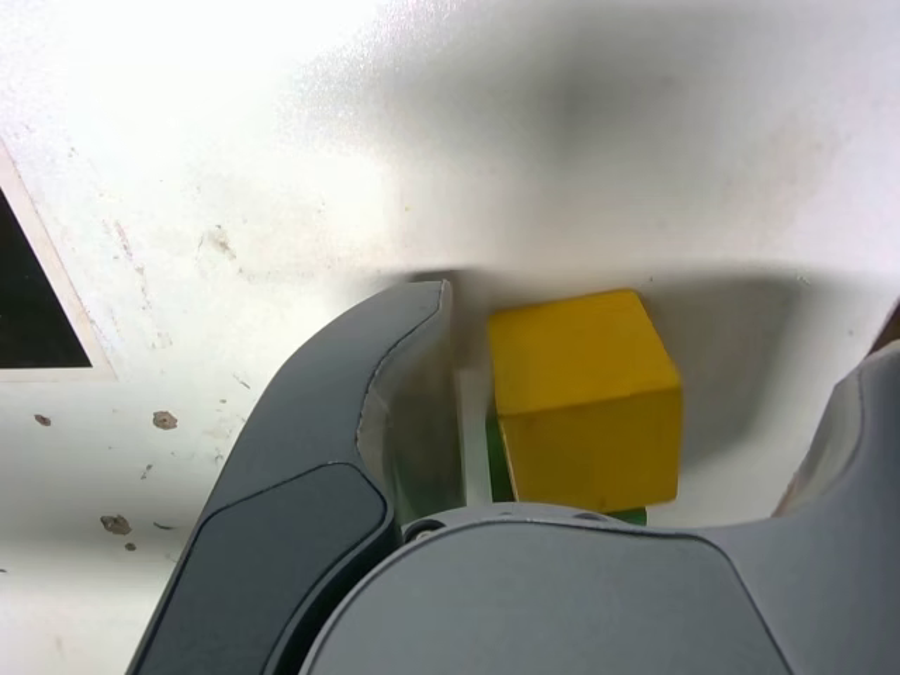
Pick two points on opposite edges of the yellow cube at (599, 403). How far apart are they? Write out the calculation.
Actual size ≈ 3.9 cm
Endpoints: (500, 420), (679, 390)
Size in the image = √((679 − 500)² + (420 − 390)²) = 181 px
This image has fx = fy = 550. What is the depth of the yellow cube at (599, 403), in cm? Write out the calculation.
Distance = focal length × actual size ÷ size in the image = 550 × 3.9 ÷ 181 = 11.9 cm
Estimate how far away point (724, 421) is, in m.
0.179
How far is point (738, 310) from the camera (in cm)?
15.3
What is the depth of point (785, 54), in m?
0.115
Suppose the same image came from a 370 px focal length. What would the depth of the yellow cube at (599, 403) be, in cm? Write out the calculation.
Distance = focal length × actual size ÷ size in the image = 370 × 3.9 ÷ 181 = 8.0 cm
